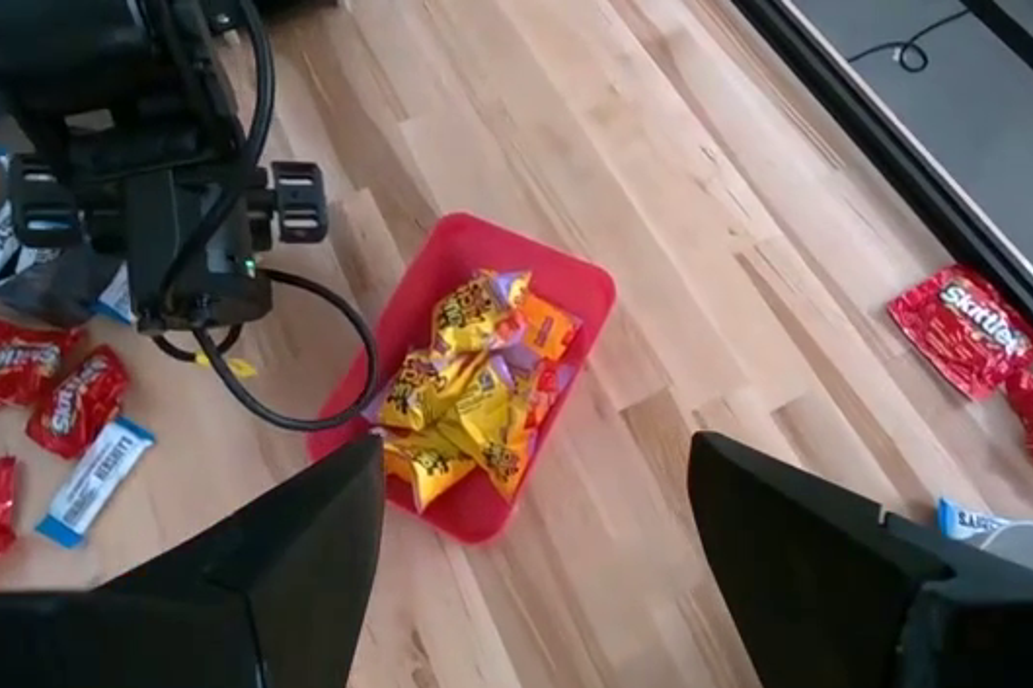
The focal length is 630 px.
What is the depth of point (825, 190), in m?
0.482
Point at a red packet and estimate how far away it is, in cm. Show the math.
Pixel: (973, 338)
Edge pixels: (932, 362), (1001, 298)
Size in pixels = sqrt((1001 - 932)^2 + (362 - 298)^2) = 94 px
Physical size: about 6.7 cm
Distance = focal length * physical size / size in pixels = 630 * 6.7 / 94 = 44.9 cm
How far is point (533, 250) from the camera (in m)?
0.408
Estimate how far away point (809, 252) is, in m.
0.463
